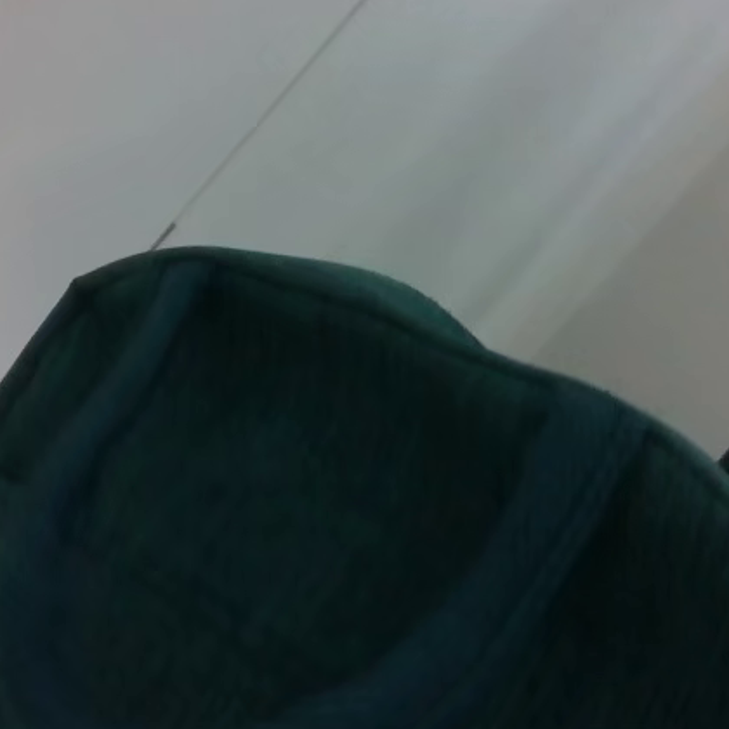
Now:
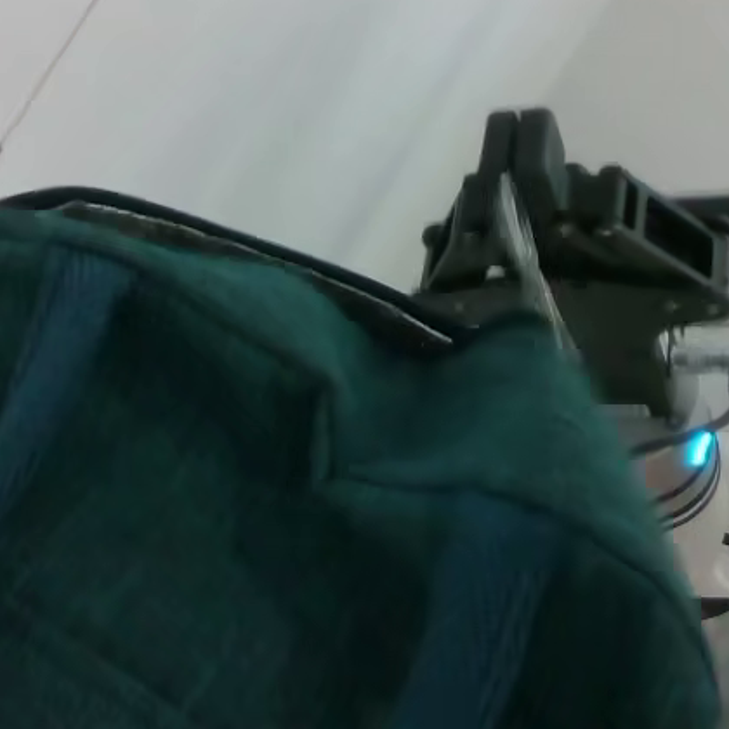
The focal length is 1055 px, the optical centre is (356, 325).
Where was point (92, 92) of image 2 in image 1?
[262, 181]
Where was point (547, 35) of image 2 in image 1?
[686, 146]
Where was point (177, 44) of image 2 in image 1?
[341, 143]
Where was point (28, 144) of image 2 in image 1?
[200, 223]
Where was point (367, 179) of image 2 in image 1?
[493, 270]
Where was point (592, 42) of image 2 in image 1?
out of view
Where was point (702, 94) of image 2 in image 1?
out of view
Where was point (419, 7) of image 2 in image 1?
[565, 118]
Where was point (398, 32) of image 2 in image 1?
[542, 139]
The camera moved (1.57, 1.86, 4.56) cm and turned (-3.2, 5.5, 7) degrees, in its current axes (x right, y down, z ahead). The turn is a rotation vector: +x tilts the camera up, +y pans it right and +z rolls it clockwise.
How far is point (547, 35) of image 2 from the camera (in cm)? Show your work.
Match in image 1: (686, 146)
Lens distortion: small
Corrected for the turn = (686, 146) rotated by (3.2, -5.5, -7) degrees = (554, 57)
Parallax in y = 57 - 35 = 22 px
Pixels from centre = 57 - 325 = -268 px
Depth = (focal length * move down - pixels from centre * move ahead) / parallax = (1055 * 1.86 - (-268) * 4.56) / 22 = (1962.3 - (-1222.08)) / 22 = 3184.38 / 22 = 144.7 cm
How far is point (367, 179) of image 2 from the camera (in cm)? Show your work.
Match in image 1: (493, 270)
Lens distortion: small
Corrected for the turn = (493, 270) rotated by (3.2, -5.5, -7) degrees = (380, 201)
Parallax in y = 201 - 179 = 22 px
Pixels from centre = 201 - 325 = -124 px
Depth = (focal length * move down - pixels from centre * move ahead) / parallax = (1055 * 1.86 - (-124) * 4.56) / 22 = (1962.3 - (-565.44)) / 22 = 2527.74 / 22 = 114.9 cm
